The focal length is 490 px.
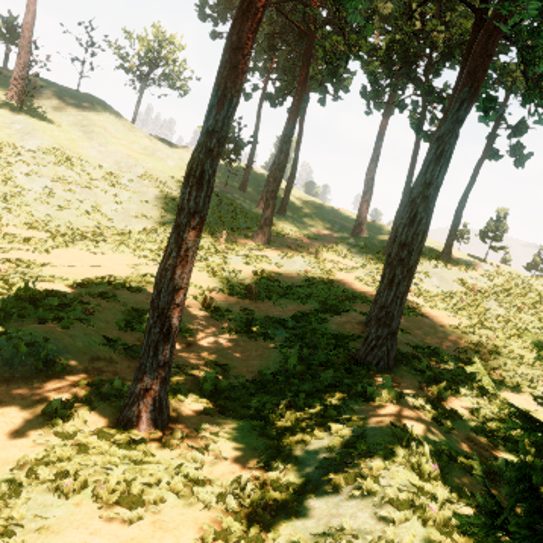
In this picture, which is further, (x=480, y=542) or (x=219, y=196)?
(x=219, y=196)

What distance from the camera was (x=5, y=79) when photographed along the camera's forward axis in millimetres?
50068

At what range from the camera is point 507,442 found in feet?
33.9

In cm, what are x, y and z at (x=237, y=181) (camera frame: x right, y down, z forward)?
(-340, -982, 5496)

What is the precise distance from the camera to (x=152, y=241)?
27.0m

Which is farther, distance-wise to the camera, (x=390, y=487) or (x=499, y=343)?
(x=499, y=343)

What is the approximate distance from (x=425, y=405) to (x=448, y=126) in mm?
7273

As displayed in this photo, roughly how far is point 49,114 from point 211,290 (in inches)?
1378

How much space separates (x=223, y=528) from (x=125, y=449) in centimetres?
235

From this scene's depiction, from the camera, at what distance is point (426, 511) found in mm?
6100

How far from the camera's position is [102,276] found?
18160mm

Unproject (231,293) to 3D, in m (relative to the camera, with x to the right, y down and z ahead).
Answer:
(-1.54, 0.95, 20.55)

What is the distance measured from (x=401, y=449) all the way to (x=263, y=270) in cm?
1638

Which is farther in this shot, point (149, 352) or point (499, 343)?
point (499, 343)

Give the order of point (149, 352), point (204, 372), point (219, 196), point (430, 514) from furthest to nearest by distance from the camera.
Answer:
point (219, 196)
point (204, 372)
point (149, 352)
point (430, 514)

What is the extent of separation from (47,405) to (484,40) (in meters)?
13.0

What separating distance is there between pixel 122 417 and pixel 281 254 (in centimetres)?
1837

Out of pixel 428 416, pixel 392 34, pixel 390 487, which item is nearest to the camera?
pixel 390 487

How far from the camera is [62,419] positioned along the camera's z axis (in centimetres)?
918

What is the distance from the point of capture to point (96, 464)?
7651 millimetres

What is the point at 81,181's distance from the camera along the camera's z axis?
34.2m

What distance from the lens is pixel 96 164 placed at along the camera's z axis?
37238 millimetres

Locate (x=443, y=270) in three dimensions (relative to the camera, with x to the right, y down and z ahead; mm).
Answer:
(11149, -20, 29996)
